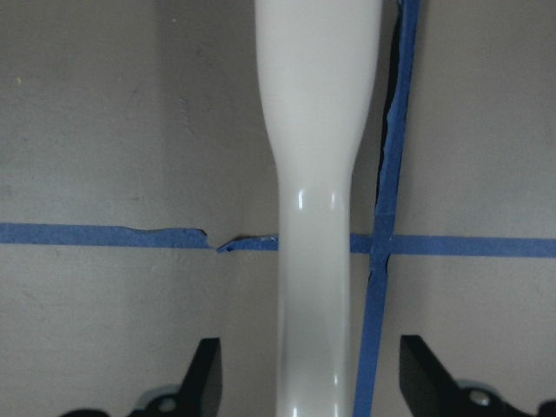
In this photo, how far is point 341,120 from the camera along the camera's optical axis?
0.415 ft

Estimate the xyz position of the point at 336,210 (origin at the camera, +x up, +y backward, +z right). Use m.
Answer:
(-0.002, -0.132, 0.017)

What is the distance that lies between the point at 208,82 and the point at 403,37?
85mm

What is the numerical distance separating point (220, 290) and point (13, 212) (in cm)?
10.2

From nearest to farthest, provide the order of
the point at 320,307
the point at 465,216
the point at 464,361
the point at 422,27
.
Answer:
the point at 320,307, the point at 422,27, the point at 465,216, the point at 464,361

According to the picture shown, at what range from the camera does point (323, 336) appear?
130mm

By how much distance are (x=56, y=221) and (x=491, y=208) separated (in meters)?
0.204

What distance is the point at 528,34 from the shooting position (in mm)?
171

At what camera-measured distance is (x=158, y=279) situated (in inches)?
7.66

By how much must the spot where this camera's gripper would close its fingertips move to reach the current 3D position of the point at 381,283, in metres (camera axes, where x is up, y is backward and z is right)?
(0.021, -0.039, 0.038)

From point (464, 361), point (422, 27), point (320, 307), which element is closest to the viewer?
point (320, 307)

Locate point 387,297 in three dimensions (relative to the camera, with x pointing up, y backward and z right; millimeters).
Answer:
(-46, -201, 52)

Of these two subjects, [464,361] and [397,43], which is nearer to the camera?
[397,43]

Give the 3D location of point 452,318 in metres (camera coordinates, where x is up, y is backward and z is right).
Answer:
(-0.058, -0.206, 0.087)

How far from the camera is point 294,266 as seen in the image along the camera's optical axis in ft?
0.430

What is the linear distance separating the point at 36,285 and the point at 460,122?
0.700 feet

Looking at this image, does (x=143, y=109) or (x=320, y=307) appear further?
(x=143, y=109)

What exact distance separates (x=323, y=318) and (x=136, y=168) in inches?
4.24

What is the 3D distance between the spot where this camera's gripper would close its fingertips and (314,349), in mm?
33

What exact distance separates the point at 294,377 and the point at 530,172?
14.4 centimetres

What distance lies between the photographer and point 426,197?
7.42 inches

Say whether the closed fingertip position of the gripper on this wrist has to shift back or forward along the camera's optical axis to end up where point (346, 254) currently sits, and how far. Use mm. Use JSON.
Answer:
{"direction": "back", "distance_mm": 26}

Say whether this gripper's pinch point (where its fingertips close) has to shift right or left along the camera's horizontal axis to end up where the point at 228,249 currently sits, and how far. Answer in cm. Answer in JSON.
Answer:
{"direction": "left", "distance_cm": 3.7}

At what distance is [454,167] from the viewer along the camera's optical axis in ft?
0.608

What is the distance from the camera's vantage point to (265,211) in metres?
0.188

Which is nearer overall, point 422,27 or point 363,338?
point 422,27

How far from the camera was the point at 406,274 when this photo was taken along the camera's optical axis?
198 millimetres
